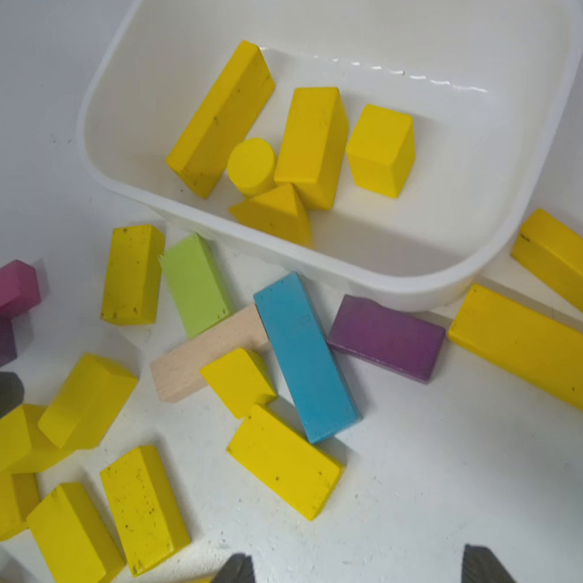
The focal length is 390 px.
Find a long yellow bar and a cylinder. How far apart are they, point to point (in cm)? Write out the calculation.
Long yellow bar: pixel (548, 352), depth: about 19.3 cm
Cylinder: pixel (252, 165), depth: about 22.8 cm
Gap across the image: about 18.5 cm
Depth gap = 22.8 - 19.3 = 3.5 cm
Distance = sqrt(gap across the image^2 + depth gap^2) = sqrt(18.5^2 + 3.5^2) = 18.8 cm
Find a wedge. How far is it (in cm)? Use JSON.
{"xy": [275, 211], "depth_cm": 22.5}
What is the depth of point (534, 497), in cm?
19.4
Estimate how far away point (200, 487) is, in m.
0.231
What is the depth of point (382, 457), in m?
0.212
